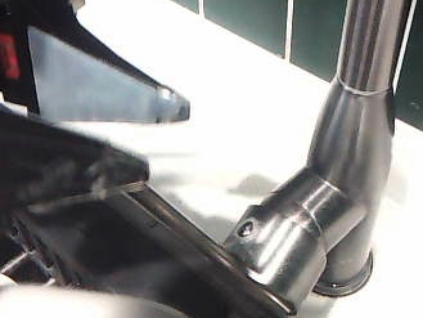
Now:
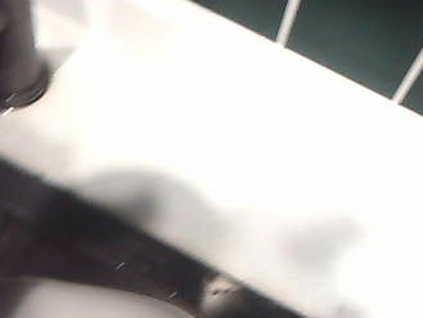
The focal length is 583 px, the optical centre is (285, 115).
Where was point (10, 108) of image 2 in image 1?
[339, 298]
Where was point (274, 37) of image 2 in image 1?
out of view
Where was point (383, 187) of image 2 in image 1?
out of view
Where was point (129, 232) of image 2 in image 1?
out of view
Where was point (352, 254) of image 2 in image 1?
out of view
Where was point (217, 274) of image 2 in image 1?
out of view
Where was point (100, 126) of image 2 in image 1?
out of view
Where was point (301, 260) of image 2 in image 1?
out of view
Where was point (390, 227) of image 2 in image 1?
out of view
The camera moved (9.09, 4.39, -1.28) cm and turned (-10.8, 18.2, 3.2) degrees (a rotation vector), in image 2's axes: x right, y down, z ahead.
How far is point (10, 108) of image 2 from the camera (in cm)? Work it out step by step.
Same point in image 1: (339, 298)
Lens distortion: small
With the camera's turn undone = (339, 298) rotated by (10.8, -18.2, -3.2) degrees = (160, 186)
Disparity in x = 160 − 10 = 150 px
Pixels from centre = 160 − 285 = -125 px
Depth = (focal length × move right − pixels from centre × move ahead) ÷ disparity = (583 × 9.09 − (-125) × (-1.28)) ÷ 150 = (5299.47 − 160) ÷ 150 = 5139.47 ÷ 150 = 34.3 cm
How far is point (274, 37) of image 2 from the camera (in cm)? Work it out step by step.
Same point in image 1: out of view, so can't triangulate
Estimated depth ≈ 35.3 cm
